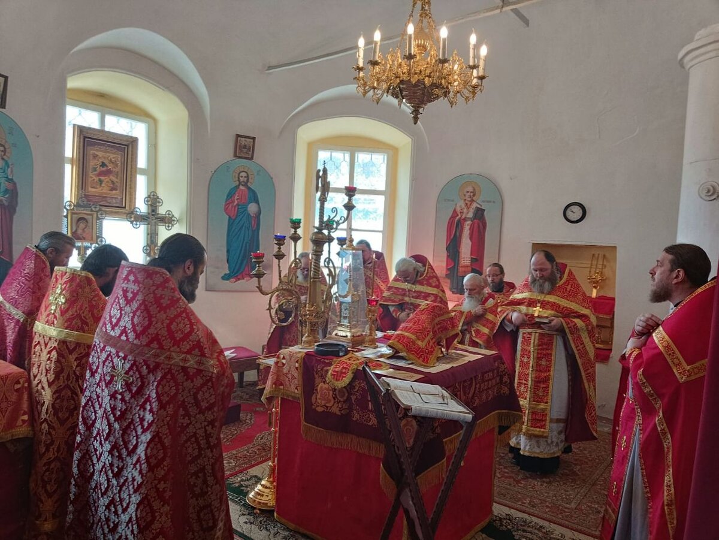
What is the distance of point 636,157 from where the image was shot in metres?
6.35

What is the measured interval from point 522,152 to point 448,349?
4613 millimetres

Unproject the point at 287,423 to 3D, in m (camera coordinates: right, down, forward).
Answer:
(-0.46, 0.97, 3.33)

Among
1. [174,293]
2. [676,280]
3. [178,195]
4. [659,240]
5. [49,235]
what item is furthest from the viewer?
[178,195]

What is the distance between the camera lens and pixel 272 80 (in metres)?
7.58

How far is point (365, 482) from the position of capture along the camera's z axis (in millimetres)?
2957

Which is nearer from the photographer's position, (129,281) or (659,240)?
(129,281)

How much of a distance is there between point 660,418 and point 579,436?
2.22 meters

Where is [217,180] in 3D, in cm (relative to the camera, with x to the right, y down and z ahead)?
(-198, -125, 732)

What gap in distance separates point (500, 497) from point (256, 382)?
425cm

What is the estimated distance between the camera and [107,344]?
2350mm

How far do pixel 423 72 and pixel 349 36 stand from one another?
387 cm

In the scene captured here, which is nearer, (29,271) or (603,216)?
(29,271)

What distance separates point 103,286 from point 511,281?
18.4ft

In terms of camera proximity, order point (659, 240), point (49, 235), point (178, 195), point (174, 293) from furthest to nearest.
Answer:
point (178, 195) > point (659, 240) > point (49, 235) > point (174, 293)

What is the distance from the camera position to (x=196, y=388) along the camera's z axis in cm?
232

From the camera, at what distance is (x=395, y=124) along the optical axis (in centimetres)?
827

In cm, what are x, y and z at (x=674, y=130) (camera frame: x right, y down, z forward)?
(367, -163, 612)

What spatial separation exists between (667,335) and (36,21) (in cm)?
640

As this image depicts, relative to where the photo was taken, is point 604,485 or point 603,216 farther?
point 603,216

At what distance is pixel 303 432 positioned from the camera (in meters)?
3.13

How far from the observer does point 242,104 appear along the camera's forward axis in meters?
7.40

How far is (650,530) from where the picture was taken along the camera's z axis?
2508 millimetres
